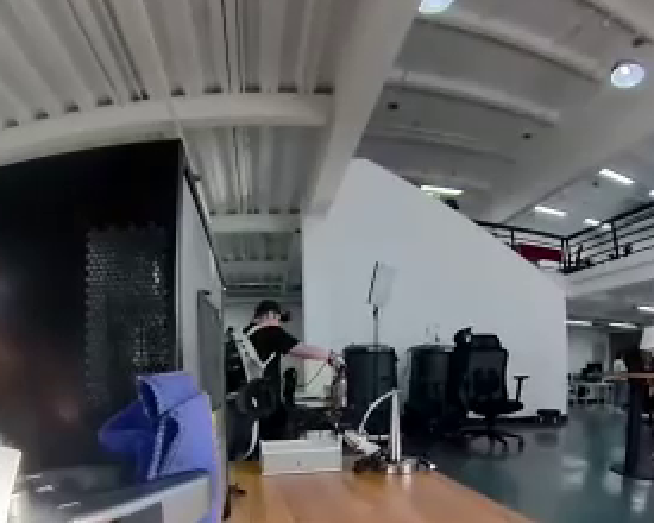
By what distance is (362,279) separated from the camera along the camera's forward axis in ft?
14.189

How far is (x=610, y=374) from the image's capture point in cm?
577.1

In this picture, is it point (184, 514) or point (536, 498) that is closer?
point (184, 514)

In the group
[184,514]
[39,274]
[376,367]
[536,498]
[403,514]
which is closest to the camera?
[184,514]

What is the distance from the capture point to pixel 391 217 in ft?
15.294

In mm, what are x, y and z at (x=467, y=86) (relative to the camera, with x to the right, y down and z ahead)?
(1854, -2408, 4930)

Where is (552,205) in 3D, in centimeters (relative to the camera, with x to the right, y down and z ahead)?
(413.8, -125.2, 658.1)

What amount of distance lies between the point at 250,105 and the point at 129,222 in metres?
2.494

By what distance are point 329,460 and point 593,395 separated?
6.907 metres

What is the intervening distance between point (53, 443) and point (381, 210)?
4596 millimetres

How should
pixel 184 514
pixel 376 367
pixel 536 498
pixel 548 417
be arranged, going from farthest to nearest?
pixel 548 417
pixel 376 367
pixel 536 498
pixel 184 514

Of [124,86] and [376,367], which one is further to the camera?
[376,367]

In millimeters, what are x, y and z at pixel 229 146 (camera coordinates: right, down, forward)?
(-777, -987, 3067)

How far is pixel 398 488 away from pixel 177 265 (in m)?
0.876

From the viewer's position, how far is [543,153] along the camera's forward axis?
5.645 metres

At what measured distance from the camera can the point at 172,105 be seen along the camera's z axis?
237.5 cm

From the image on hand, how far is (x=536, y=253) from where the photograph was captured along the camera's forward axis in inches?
266.89

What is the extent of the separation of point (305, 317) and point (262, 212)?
1.326 m

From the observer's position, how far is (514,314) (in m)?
4.918

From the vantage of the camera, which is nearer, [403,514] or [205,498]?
[205,498]

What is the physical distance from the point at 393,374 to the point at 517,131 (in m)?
4.416

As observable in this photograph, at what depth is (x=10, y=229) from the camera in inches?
9.47

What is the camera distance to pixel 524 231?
679.2 centimetres
